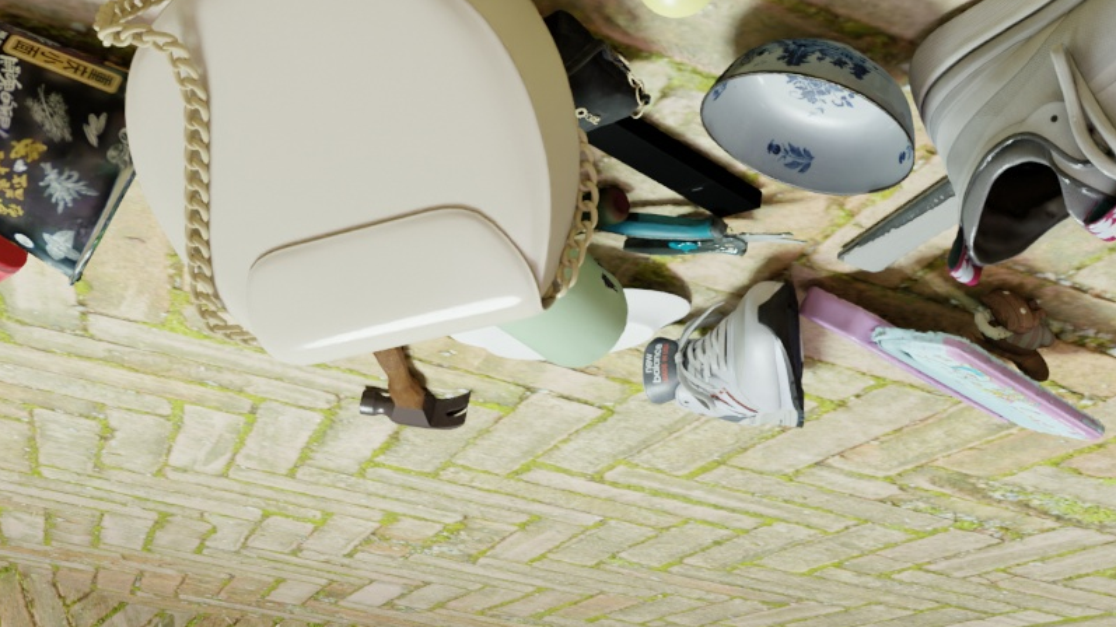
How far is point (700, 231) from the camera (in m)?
0.85
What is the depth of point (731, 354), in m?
0.95
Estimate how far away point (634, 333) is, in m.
0.99
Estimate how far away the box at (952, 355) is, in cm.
94.2
